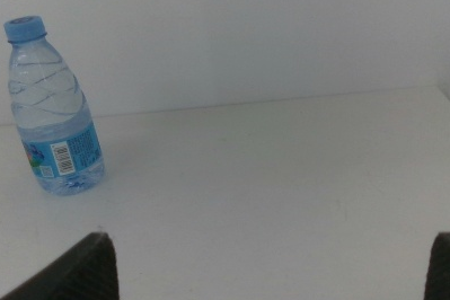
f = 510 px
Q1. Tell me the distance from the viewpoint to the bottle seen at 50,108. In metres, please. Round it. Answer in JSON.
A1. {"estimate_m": 0.46}

